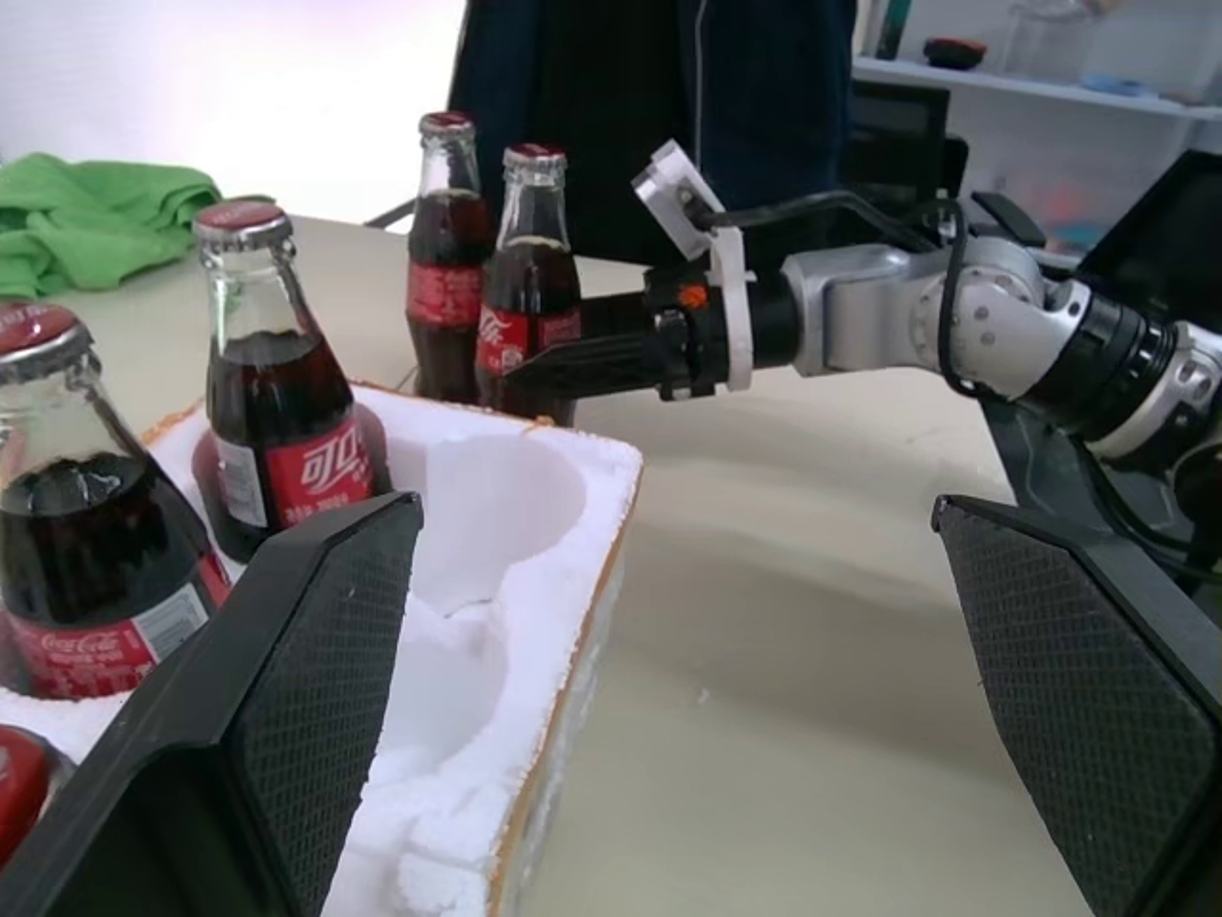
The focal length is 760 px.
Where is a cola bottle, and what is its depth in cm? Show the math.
Pixel: (531, 291)
Edge pixels: (486, 279), (579, 286)
Size in the image = √((579 − 486)² + (286 − 279)²) = 93 px
Actual size ≈ 4.4 cm
Depth = focal length × actual size / size in the image = 760 × 4.4 / 93 = 36.0 cm
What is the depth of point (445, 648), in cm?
22.6
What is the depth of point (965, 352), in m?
0.332
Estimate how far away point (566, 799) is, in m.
0.270
